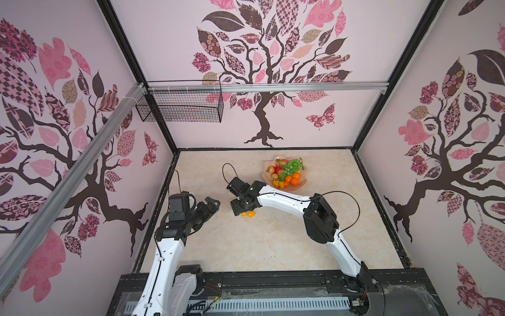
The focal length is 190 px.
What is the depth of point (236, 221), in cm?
93.0
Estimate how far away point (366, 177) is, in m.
1.159
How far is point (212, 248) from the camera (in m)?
0.856
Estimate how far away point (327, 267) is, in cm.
79.8
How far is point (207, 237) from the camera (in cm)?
88.6
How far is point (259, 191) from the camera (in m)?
0.657
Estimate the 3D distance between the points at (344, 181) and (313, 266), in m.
0.502
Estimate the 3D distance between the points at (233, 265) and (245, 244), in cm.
10.0
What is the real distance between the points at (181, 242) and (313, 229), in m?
0.373
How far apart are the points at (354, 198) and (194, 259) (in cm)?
69.0
